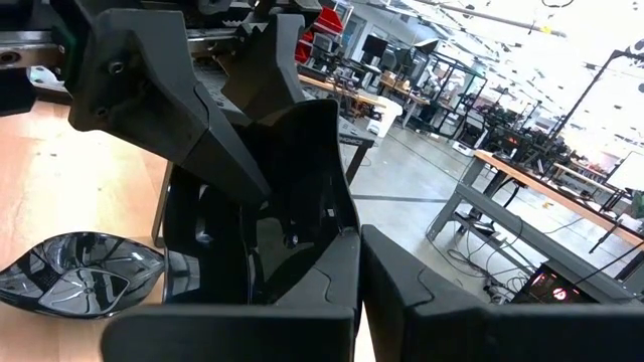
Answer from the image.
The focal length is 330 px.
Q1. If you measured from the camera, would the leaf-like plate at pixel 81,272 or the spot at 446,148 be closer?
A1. the leaf-like plate at pixel 81,272

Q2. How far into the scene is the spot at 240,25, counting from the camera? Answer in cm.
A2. ~17.3 cm

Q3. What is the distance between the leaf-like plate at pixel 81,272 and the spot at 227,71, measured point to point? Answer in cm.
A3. ~19.0 cm

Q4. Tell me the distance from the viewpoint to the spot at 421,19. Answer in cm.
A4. ~479.0 cm

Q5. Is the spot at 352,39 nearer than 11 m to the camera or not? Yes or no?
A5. yes

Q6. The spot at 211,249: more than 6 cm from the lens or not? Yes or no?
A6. yes

